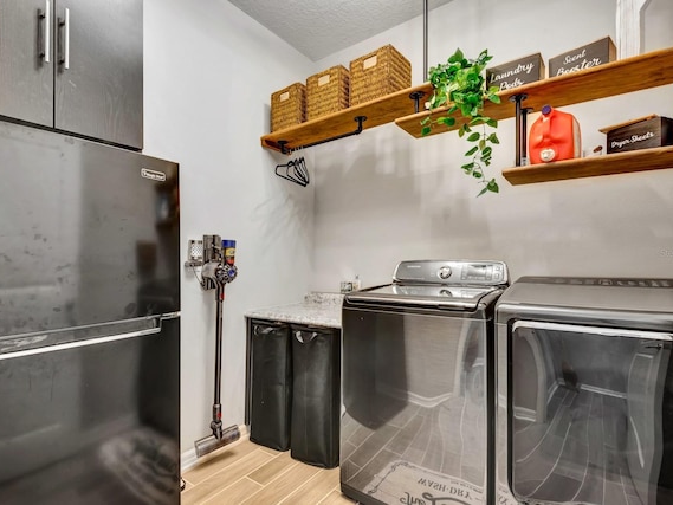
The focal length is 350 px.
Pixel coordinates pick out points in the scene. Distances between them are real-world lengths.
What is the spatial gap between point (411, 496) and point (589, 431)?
0.83m

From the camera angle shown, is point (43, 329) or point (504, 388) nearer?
point (43, 329)

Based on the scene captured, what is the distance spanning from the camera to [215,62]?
88.4 inches

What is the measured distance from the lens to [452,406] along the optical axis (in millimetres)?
1526

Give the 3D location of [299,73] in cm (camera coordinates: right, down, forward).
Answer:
(-31, -151, 296)

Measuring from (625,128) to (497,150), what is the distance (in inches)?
28.8

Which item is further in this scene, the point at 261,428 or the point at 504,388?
the point at 261,428

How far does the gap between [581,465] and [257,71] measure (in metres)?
2.84

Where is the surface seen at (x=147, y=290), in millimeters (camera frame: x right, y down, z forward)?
(-824, 165, 1503)

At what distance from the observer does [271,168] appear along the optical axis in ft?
8.77

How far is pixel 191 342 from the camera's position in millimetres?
2073

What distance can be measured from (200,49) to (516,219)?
7.28ft

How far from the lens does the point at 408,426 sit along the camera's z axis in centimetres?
163

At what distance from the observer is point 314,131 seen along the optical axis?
2.45 metres

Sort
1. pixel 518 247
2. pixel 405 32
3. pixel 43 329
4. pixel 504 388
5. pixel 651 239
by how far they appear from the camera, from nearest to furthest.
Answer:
pixel 43 329 < pixel 504 388 < pixel 651 239 < pixel 518 247 < pixel 405 32

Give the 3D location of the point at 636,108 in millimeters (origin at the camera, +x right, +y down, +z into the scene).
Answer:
(1570, -755, 1885)

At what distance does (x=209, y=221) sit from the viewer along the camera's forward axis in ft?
7.19

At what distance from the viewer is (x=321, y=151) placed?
10.0ft

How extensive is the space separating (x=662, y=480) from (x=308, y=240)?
2.43 m

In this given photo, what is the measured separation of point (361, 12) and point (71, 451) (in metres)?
2.93

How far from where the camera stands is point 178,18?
201cm

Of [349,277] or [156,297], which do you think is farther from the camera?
[349,277]

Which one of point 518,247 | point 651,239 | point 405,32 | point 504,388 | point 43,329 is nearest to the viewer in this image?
point 43,329
